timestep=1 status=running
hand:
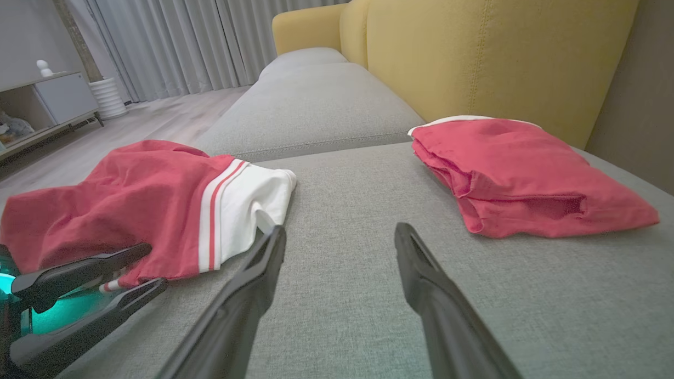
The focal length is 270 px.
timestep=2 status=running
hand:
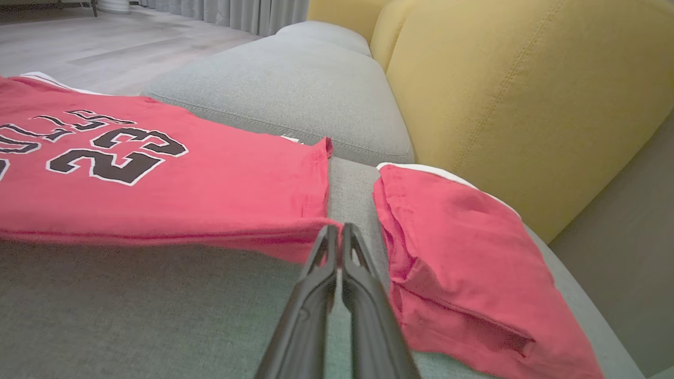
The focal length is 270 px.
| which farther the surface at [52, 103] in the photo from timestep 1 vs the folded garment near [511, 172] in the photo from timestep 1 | the surface at [52, 103] in the photo from timestep 1 |
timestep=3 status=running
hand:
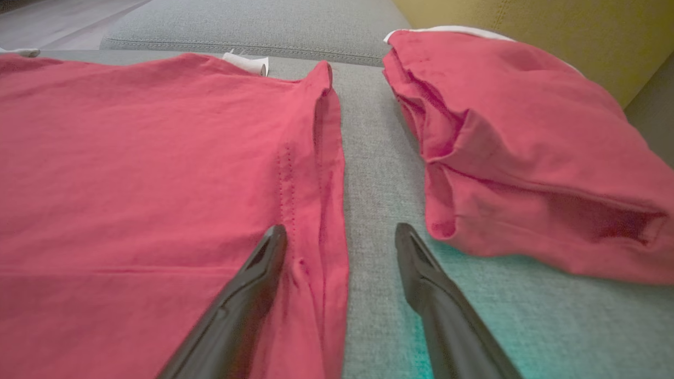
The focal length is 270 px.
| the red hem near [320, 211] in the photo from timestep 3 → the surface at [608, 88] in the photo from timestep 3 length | 52.9 cm |
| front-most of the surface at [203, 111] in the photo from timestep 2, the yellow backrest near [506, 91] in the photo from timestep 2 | the yellow backrest near [506, 91] in the photo from timestep 2 |
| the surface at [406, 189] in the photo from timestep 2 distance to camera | 23.2 cm |
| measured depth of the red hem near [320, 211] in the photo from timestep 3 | 10.8 cm |
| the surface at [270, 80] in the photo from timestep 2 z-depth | 58.2 cm |
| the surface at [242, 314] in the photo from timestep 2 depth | 14.4 cm |
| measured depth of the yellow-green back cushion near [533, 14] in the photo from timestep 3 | 34.7 cm |
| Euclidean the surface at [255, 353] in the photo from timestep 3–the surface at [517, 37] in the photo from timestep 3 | 46.5 cm |
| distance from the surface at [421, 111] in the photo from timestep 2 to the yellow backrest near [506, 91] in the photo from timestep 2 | 25.2 cm |
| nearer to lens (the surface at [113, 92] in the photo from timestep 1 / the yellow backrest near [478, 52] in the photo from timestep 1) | the yellow backrest near [478, 52] in the photo from timestep 1 |
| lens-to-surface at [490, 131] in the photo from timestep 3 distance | 9.9 cm |
